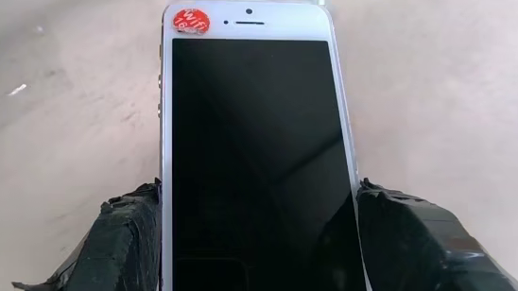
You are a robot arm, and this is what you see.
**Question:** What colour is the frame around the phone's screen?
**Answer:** The frame around the screen is white.

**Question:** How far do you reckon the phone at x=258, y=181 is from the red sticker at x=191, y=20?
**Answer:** roughly 5.5cm

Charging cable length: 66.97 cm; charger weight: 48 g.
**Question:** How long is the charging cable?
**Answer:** 66.97 cm

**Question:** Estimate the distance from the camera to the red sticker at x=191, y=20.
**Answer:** roughly 11.4cm

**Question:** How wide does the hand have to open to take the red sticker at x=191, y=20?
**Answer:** roughly 1.1cm

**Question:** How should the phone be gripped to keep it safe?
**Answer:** Gently, by its side edges.

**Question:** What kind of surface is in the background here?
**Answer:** It is a plain, pale surface with a few faint marks.

